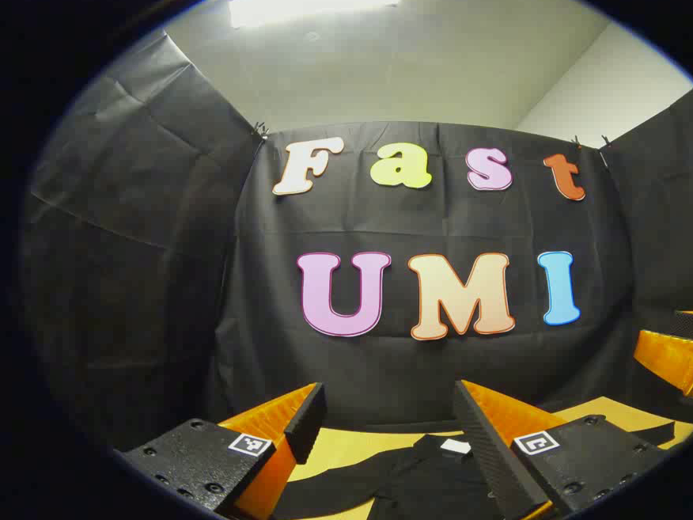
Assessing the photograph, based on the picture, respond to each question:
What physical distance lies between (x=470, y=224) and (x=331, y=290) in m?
0.511

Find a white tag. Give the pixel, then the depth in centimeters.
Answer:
(455, 445), 41.3 centimeters

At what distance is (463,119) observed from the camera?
197.8cm

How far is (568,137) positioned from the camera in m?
1.015

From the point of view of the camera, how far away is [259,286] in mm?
834

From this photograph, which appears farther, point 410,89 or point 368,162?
point 410,89

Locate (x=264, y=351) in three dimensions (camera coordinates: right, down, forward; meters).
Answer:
(-0.291, 0.344, 0.773)

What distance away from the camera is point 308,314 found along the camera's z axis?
765 mm

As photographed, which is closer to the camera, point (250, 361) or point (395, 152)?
point (250, 361)

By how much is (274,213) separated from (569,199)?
1.176 m

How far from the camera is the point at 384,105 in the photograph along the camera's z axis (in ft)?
6.530

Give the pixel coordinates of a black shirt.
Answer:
[431, 490]

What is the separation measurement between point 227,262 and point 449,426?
1.024 meters

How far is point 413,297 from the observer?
708 mm

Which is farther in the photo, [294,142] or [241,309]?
[294,142]

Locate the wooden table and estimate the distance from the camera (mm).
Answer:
(352, 447), 465 mm

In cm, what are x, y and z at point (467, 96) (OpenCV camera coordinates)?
(103.7, -177.1, 166.6)

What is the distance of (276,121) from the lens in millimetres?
2310

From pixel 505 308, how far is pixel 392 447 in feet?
1.849

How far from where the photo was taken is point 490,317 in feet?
2.097
